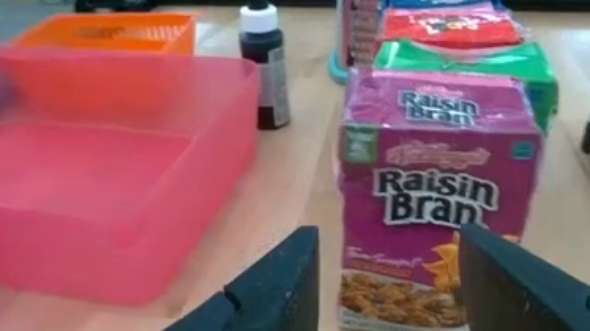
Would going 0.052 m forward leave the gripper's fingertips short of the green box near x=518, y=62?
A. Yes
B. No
A.
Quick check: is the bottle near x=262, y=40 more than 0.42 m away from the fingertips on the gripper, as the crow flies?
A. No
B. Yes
A.
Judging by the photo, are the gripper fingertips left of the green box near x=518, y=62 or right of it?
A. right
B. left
B.
